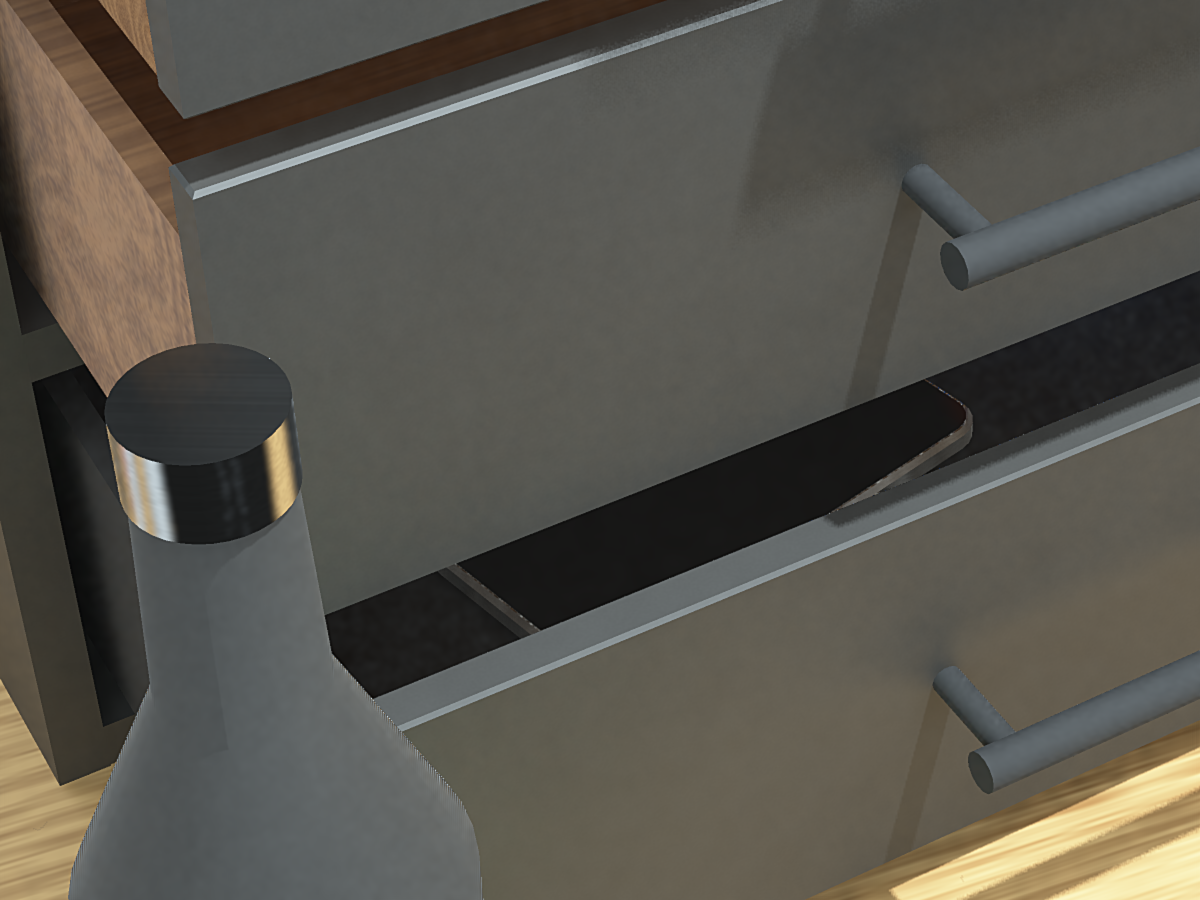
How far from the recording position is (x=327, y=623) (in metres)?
0.853

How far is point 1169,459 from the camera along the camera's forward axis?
29.12 inches

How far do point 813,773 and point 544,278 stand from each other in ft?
0.562

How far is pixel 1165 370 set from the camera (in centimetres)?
92.1

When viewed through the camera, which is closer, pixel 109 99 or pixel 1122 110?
pixel 109 99

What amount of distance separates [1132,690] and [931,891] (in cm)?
9.3

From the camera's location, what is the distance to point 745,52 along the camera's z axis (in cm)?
62.4

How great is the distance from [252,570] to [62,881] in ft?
1.111

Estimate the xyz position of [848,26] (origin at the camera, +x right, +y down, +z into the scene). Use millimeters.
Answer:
(52, -88, 634)

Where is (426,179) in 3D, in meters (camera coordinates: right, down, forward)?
(-0.034, -0.053, 0.602)

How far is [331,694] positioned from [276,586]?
1.35 inches

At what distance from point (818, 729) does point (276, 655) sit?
25.1 centimetres

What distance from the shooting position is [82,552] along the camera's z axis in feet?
2.689

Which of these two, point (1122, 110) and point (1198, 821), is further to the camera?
point (1198, 821)

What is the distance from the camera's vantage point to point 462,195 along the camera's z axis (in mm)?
609

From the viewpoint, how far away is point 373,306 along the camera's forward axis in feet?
2.016

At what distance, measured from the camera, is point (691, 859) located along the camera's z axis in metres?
0.740

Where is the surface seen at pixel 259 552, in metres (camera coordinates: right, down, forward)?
(-0.055, 0.017, 0.494)

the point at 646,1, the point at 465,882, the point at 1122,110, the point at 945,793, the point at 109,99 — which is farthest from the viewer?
the point at 646,1

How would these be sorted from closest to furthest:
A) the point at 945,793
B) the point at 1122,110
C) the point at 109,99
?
the point at 109,99, the point at 1122,110, the point at 945,793

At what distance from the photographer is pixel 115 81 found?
813mm

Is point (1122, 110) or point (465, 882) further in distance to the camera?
point (1122, 110)

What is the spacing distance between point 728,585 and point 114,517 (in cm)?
16.8
